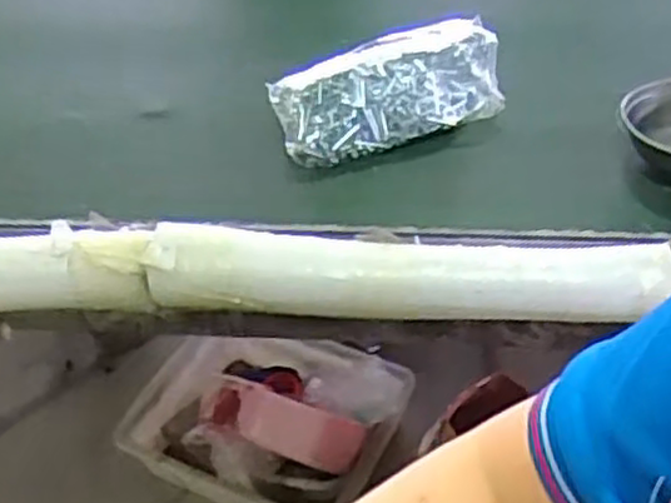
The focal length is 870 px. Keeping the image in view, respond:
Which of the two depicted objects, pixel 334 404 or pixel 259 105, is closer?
pixel 259 105

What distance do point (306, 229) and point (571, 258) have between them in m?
0.27

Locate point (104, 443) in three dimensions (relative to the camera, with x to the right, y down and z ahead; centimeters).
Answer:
(-54.8, 45.6, 213.3)

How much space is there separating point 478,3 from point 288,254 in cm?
103.3

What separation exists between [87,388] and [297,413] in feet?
2.17

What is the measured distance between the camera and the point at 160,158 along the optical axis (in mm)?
1154

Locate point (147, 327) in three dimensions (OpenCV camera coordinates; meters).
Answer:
(-0.194, 0.078, 0.919)

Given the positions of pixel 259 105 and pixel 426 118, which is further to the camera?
pixel 259 105

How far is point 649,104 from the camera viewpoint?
0.95 m

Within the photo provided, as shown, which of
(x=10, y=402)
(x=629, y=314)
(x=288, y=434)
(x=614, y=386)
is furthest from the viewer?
(x=10, y=402)

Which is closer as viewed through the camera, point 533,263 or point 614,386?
point 614,386

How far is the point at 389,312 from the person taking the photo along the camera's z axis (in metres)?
0.82

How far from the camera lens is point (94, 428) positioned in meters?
2.10

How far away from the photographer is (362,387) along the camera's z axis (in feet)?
5.60

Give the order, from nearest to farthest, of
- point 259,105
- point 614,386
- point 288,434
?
point 614,386 → point 259,105 → point 288,434

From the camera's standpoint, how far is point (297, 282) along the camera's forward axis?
0.81 metres

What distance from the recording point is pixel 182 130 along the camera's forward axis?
113.3 cm

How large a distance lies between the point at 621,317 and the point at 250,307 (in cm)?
34.9

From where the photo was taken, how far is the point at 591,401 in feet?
1.07

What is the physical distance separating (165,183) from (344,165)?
31.5cm

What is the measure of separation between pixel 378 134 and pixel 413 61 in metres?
0.12

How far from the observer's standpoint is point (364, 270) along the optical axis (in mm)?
815

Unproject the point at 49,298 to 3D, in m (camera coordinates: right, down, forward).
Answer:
(-0.274, 0.045, 0.859)
